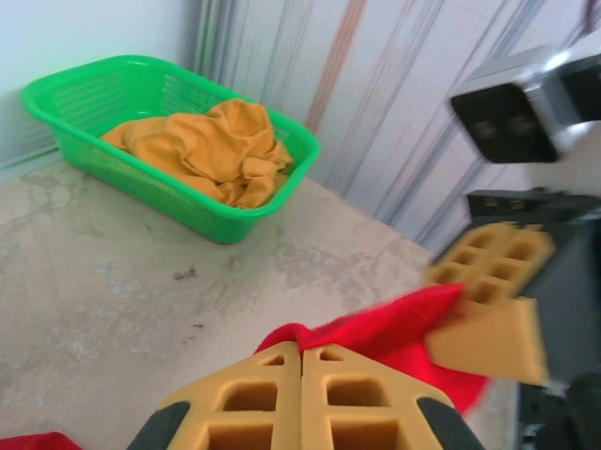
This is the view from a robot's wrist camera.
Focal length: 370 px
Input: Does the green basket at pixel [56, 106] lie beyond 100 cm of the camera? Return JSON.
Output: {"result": false}
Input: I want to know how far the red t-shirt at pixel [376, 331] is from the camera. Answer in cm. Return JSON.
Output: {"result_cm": 11.5}
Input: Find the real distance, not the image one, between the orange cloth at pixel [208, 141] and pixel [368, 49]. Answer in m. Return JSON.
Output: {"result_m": 0.301}
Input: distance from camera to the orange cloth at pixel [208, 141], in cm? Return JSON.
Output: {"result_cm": 56.2}
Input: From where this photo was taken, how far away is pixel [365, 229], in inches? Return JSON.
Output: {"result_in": 25.0}
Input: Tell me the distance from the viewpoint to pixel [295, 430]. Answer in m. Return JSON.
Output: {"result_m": 0.056}
